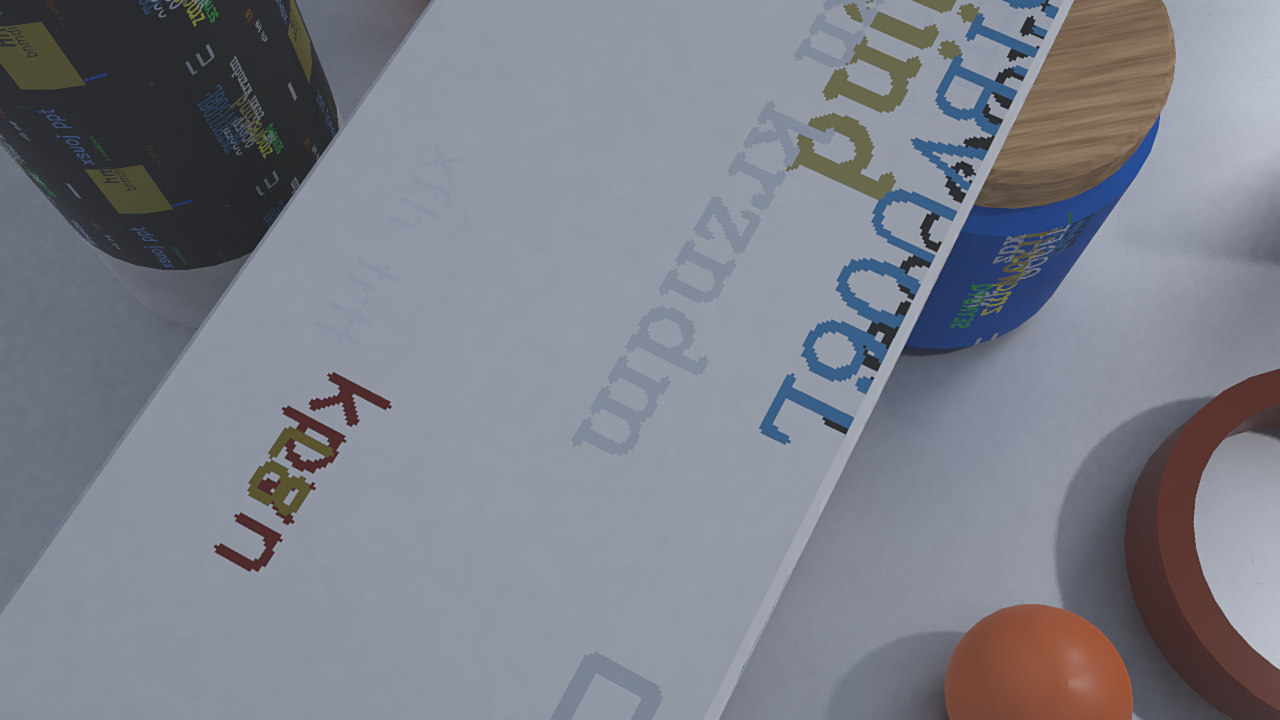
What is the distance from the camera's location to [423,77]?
13.2 cm

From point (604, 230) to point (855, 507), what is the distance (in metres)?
0.241

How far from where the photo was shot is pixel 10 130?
0.910 feet

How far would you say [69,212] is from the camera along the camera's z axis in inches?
12.46

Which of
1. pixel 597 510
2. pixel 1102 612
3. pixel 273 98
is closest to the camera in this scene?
pixel 597 510

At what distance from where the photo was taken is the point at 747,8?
0.443 feet

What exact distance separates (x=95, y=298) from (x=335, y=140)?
0.276 m

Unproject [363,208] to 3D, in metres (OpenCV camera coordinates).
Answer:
(-0.027, -0.015, 0.127)

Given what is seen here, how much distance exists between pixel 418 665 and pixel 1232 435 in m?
0.306

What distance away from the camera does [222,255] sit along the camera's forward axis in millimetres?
332

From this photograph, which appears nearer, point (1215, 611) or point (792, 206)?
point (792, 206)

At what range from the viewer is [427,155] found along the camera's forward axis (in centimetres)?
12.9

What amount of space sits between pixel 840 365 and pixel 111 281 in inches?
12.14

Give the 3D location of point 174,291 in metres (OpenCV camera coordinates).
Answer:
(-0.123, -0.018, 0.348)

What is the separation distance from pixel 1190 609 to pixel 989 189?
0.117 meters

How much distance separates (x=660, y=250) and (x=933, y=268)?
0.026 m

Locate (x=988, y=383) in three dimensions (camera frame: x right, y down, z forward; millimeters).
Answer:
(96, 7, 366)

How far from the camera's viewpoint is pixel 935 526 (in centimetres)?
35.1

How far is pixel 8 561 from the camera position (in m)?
0.348

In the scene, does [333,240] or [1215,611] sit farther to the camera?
[1215,611]

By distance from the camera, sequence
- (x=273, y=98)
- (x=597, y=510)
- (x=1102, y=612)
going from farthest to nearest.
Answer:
(x=1102, y=612), (x=273, y=98), (x=597, y=510)

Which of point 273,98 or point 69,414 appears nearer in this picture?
point 273,98

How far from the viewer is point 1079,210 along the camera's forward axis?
0.983 ft
